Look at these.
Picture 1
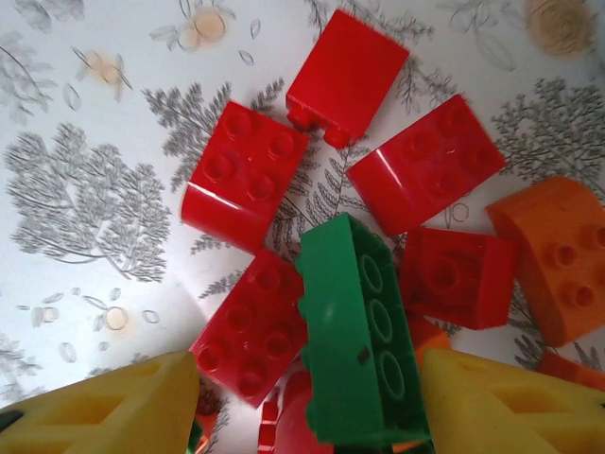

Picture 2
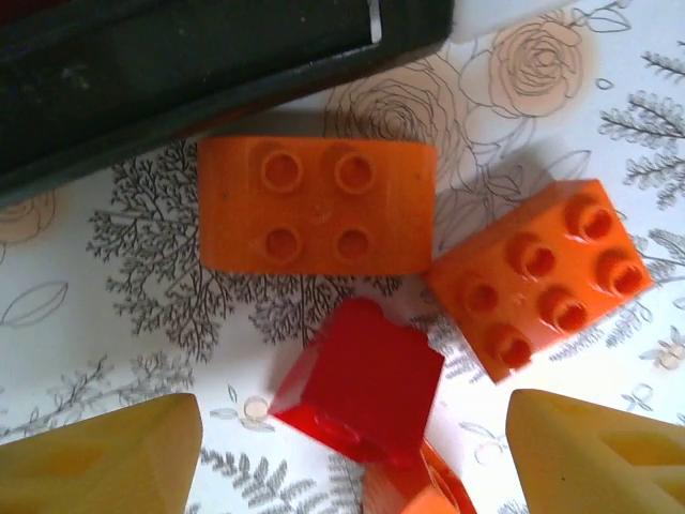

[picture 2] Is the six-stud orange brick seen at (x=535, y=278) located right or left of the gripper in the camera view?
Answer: Right
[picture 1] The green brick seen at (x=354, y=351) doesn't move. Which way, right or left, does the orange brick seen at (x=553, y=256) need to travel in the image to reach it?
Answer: Left
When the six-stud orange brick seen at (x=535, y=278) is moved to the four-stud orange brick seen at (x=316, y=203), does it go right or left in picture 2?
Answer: Left
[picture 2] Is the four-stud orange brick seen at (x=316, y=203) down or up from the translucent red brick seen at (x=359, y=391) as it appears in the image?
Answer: Up
